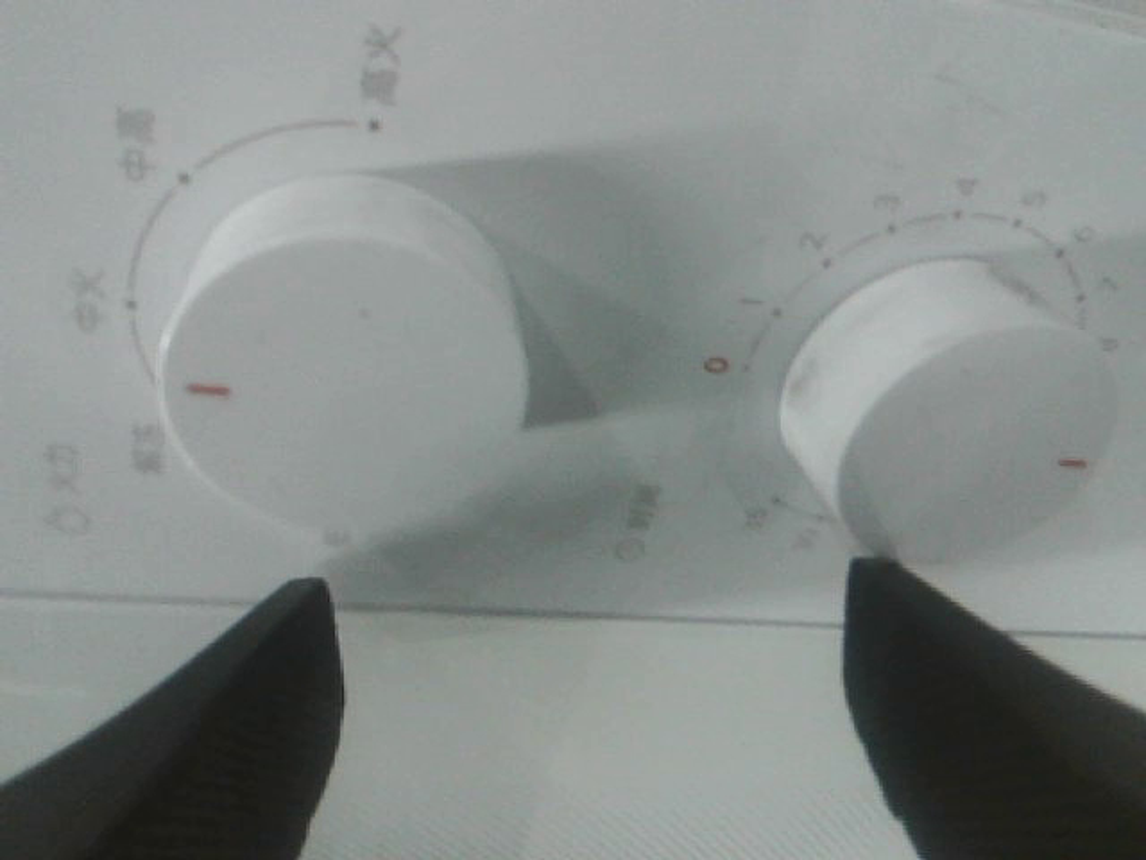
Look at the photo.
Prompt: What gripper opening do I need for the numbered dial? Report lengths in meters.
Response: 0.034 metres

